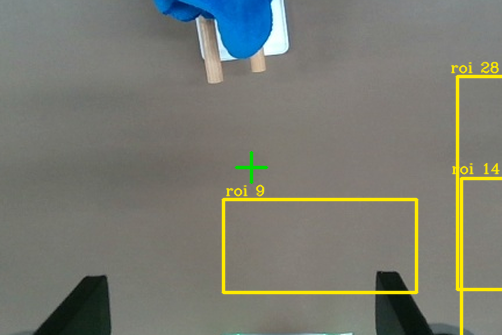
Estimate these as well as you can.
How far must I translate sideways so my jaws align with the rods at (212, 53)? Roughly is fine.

5 cm left

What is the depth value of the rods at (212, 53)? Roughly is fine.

approx. 42 cm

